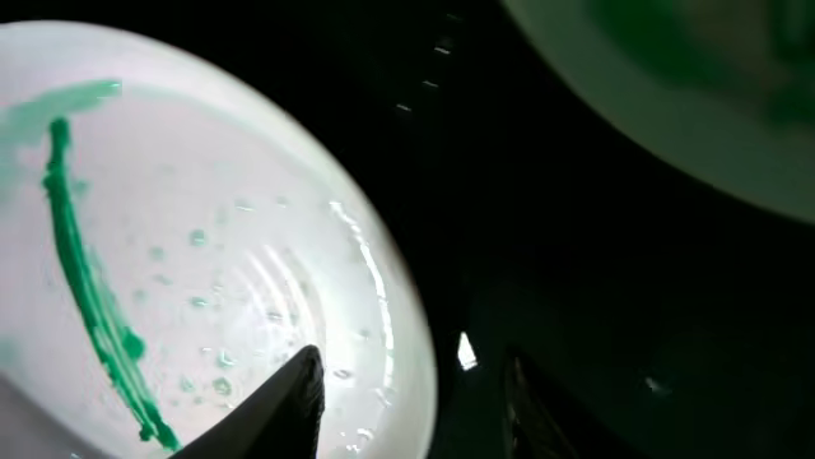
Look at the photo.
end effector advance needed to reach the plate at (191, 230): 1.6in.
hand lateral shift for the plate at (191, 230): Left 2.5in.
